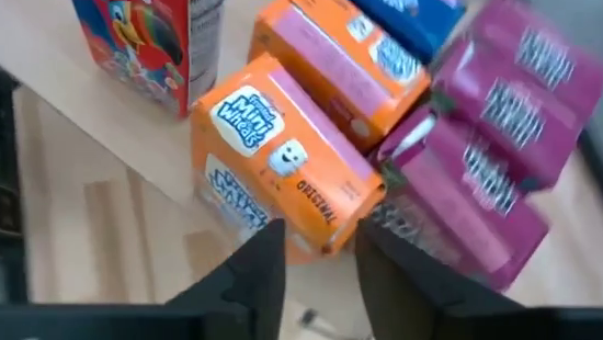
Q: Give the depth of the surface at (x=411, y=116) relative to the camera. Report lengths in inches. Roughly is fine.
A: 6 inches.
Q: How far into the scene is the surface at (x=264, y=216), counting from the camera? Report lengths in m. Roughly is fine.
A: 0.15 meters.
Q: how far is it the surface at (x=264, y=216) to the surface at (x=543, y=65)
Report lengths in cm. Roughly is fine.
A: 15 centimeters.
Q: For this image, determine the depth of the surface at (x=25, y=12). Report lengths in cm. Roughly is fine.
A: 24 centimeters.
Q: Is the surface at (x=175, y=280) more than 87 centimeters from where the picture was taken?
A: Nope.
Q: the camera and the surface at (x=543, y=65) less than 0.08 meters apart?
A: Nope.
